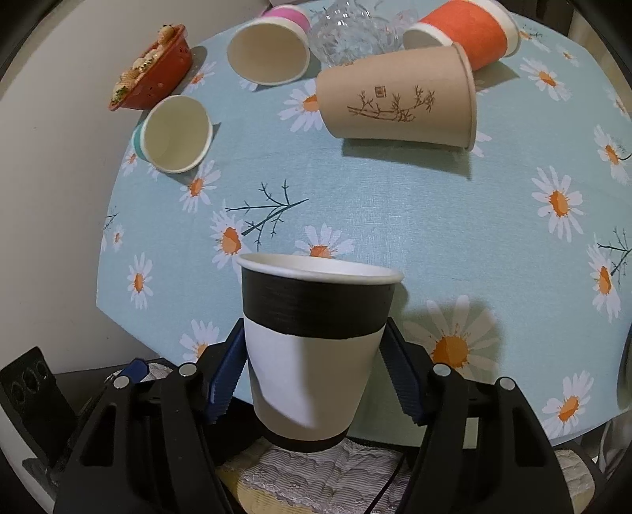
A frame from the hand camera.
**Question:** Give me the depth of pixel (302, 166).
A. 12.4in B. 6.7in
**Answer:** B.

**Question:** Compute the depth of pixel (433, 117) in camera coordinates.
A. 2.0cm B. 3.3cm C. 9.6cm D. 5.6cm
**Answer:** C.

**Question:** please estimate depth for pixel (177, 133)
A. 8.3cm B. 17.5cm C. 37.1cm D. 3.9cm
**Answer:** B.

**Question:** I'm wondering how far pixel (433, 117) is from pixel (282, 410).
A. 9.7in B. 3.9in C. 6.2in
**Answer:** C.

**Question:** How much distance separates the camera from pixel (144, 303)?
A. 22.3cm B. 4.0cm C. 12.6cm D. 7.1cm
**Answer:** A.

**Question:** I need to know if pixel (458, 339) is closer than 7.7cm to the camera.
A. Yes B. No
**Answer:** B.

